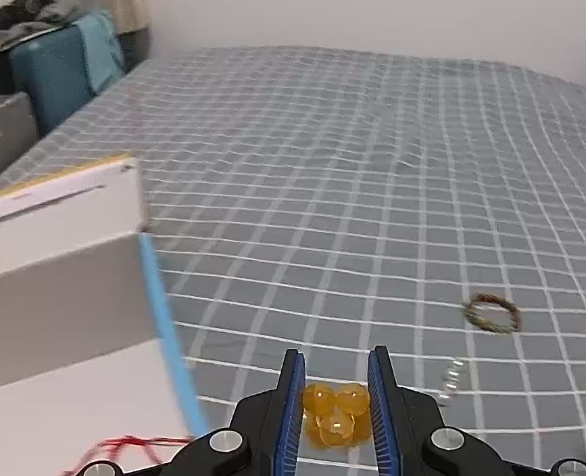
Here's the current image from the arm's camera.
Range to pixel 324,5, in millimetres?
1077 mm

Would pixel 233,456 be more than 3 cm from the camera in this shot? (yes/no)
yes

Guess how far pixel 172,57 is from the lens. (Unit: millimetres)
1188 mm

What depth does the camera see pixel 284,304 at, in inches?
16.1 in

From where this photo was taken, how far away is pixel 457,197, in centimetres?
58.7 cm

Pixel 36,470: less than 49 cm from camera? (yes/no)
yes

